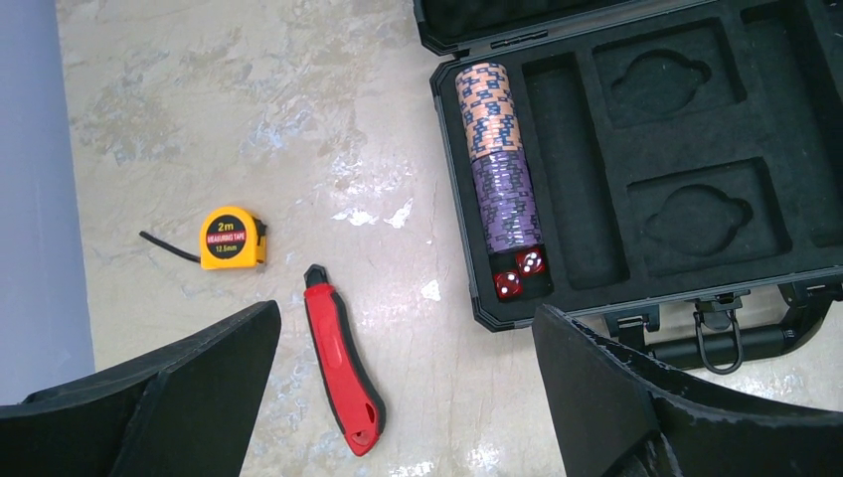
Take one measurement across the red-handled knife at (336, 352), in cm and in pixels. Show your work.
True span ≈ 15.5 cm
Endpoints: (305, 273), (373, 445)
Apparent span = √((373 − 305)² + (445 − 273)²) = 185 px
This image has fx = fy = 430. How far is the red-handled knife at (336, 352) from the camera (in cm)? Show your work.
Depth = focal length × true span / apparent span = 430 × 15.5 / 185 = 36.0 cm
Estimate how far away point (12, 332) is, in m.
0.373
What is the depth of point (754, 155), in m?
0.290
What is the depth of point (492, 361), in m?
0.354
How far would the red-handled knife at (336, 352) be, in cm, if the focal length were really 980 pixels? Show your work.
Depth = focal length × true span / apparent span = 980 × 15.5 / 185 = 82.1 cm
